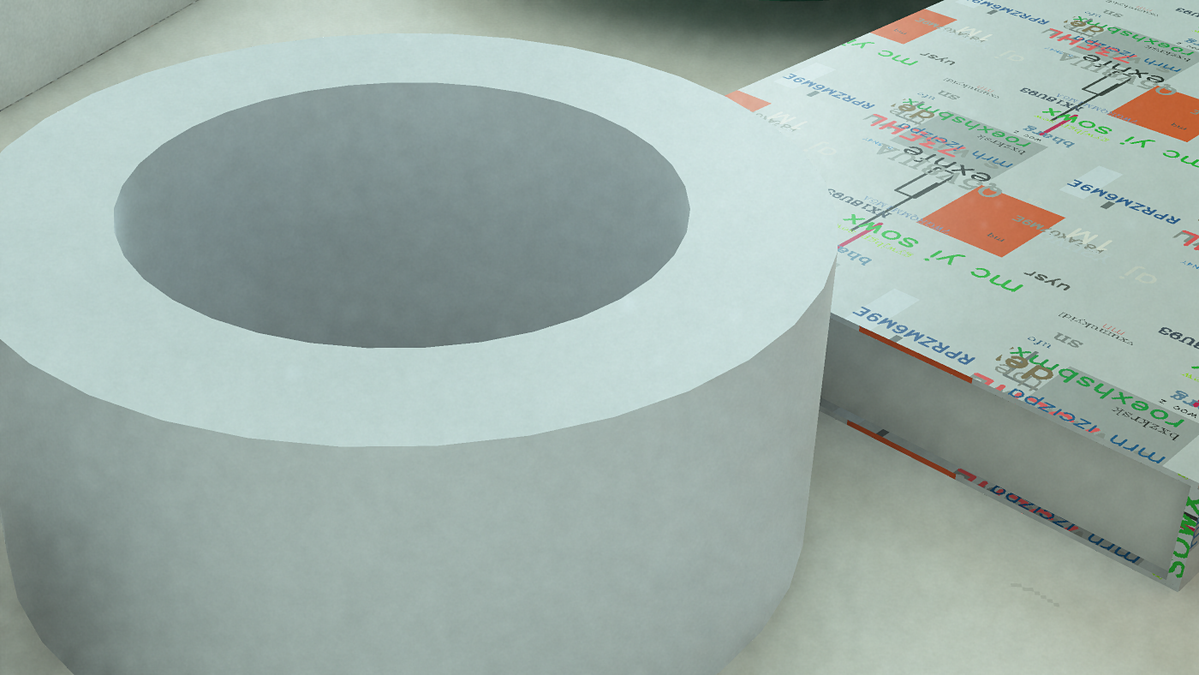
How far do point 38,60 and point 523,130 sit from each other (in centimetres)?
15.1

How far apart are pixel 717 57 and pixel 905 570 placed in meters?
0.184

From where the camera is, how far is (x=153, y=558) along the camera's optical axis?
20.1cm

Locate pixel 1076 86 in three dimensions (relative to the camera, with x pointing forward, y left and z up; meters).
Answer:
(0.349, -0.095, 0.050)

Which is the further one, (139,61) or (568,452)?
(139,61)

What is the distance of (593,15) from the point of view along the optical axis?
422mm

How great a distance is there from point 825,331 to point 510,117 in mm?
67

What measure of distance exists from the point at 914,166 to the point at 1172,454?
90 millimetres

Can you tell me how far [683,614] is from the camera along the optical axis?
8.51 inches

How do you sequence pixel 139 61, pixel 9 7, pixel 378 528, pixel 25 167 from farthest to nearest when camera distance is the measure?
pixel 139 61 → pixel 9 7 → pixel 25 167 → pixel 378 528

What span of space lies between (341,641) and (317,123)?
95mm

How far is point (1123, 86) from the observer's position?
1.148 feet

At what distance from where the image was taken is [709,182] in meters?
0.242

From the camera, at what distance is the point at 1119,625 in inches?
9.40

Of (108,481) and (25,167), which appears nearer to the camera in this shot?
(108,481)

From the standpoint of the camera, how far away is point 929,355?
26.2 cm

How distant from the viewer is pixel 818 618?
0.238 metres

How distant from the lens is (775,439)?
0.217 metres

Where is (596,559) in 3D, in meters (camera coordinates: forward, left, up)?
(0.202, 0.000, -0.026)

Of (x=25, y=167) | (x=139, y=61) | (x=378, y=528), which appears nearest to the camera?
(x=378, y=528)

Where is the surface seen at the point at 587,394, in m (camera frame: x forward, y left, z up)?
(0.196, 0.001, -0.006)

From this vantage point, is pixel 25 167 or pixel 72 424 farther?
pixel 25 167

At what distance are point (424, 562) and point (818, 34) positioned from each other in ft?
0.828
